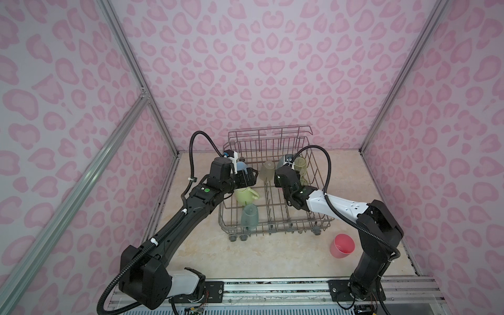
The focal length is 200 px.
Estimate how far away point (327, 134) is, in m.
1.175
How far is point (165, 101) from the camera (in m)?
1.001
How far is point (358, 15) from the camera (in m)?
0.751
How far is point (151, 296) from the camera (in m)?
0.401
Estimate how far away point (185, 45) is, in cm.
81.7
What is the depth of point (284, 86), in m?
0.954
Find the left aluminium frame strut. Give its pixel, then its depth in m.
(69, 209), 0.542 m
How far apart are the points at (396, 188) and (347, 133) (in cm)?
39.4
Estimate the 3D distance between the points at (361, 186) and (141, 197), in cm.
112.2
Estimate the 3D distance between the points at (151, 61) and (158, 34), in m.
0.119
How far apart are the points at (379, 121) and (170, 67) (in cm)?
109.0
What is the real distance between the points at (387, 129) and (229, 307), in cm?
111.6
